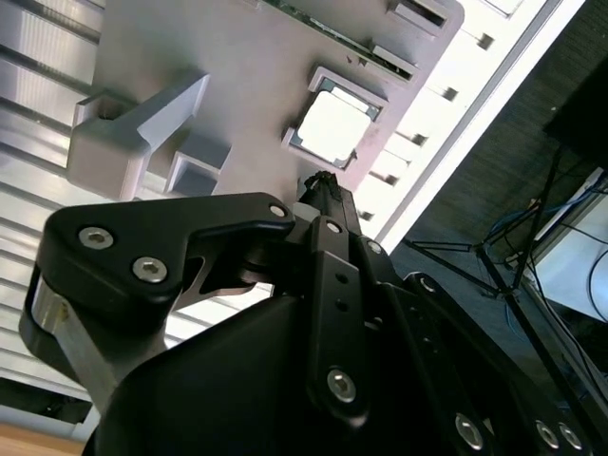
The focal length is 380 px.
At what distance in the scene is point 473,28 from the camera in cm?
25.6

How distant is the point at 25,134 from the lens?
30.3cm

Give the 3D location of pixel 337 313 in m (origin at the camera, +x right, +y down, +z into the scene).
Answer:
(0.008, 0.020, 0.084)

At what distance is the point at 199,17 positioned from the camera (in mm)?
251

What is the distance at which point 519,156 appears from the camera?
1.184 meters

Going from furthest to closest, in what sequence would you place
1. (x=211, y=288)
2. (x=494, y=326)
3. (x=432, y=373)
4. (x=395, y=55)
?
(x=494, y=326)
(x=395, y=55)
(x=211, y=288)
(x=432, y=373)

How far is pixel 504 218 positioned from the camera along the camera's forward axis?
4.236 feet

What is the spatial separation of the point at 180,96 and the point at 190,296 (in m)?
0.162

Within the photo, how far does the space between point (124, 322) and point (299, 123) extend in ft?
0.756

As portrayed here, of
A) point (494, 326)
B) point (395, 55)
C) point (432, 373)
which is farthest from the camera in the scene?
point (494, 326)

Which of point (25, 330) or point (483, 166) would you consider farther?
point (483, 166)

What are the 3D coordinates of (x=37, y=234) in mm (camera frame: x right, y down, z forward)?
(-254, 9, 356)

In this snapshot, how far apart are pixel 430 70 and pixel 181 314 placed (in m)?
0.338

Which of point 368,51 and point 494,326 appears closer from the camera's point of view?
point 368,51

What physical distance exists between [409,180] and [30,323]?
0.285 m

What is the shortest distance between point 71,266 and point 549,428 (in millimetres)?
106

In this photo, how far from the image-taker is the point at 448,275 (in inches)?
56.89

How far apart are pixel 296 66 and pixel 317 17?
0.034 m

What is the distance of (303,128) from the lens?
0.274 meters

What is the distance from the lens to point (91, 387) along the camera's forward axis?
0.239ft

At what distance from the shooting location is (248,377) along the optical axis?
0.067 metres

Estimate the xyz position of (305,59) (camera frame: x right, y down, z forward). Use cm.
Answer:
(0.2, -11.6, 26.3)

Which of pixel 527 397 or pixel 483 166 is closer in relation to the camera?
pixel 527 397
